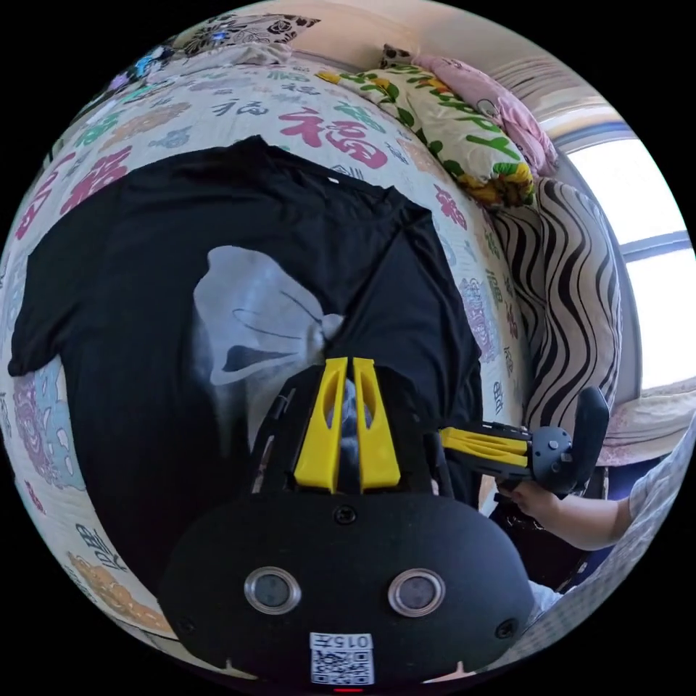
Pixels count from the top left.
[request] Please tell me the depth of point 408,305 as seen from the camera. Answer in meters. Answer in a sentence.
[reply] It's 0.234 meters away.
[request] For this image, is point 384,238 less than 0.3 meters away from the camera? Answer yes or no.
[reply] yes
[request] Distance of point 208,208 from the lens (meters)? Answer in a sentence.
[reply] It's 0.133 meters away.
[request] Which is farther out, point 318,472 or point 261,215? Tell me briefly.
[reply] Point 261,215, by depth.
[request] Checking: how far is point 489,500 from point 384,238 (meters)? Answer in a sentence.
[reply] It's about 0.564 meters.
